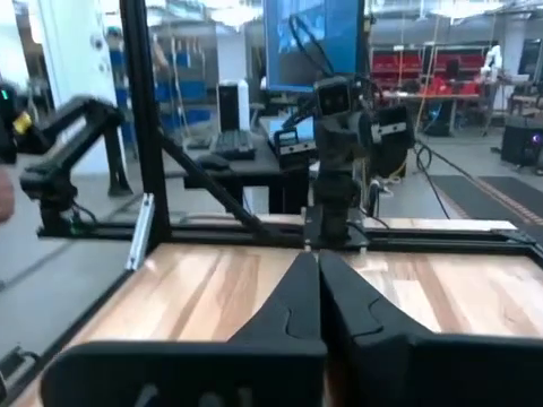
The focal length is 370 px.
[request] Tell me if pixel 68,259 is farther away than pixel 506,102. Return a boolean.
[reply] False
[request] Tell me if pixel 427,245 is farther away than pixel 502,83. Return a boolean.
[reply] False
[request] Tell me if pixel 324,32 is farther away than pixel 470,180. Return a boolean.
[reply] False
